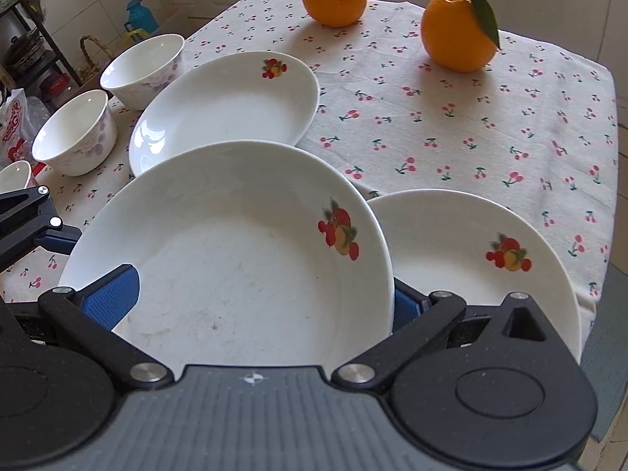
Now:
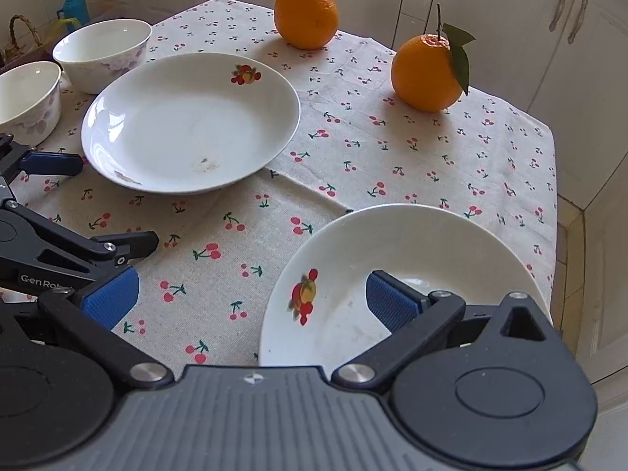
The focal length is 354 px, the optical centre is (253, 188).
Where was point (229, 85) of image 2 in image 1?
[261, 81]
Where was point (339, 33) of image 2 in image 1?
[374, 3]
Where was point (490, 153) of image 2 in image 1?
[538, 109]
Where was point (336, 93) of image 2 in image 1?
[369, 68]
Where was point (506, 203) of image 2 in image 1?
[554, 164]
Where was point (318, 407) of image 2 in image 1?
on the gripper
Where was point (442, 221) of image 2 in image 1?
[458, 197]
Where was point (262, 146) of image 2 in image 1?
[290, 137]
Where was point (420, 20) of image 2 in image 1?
out of view
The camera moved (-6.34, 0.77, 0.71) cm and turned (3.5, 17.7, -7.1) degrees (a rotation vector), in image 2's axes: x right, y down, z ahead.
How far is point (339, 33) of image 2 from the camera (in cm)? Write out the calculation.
In image 1: (374, 3)
Lens distortion: too large to triangulate
Depth by eye: about 45.3 cm
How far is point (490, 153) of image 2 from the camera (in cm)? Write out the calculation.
In image 1: (538, 109)
Lens distortion: too large to triangulate
Depth by eye: about 30.1 cm
